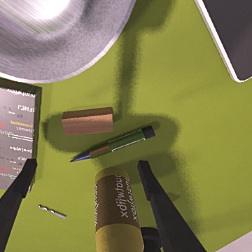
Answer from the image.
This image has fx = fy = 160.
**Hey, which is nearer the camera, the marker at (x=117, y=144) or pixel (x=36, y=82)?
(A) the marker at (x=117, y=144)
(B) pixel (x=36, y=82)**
B

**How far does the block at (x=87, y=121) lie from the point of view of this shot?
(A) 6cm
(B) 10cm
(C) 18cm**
C

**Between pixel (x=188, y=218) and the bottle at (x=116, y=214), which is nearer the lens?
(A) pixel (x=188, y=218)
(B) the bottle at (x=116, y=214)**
B

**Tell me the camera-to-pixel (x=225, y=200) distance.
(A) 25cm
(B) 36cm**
B

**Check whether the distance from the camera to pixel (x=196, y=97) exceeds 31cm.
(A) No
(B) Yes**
A

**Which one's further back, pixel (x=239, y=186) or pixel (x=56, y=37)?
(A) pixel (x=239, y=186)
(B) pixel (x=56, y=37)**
A

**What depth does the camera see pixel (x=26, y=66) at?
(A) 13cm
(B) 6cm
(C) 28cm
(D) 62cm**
A

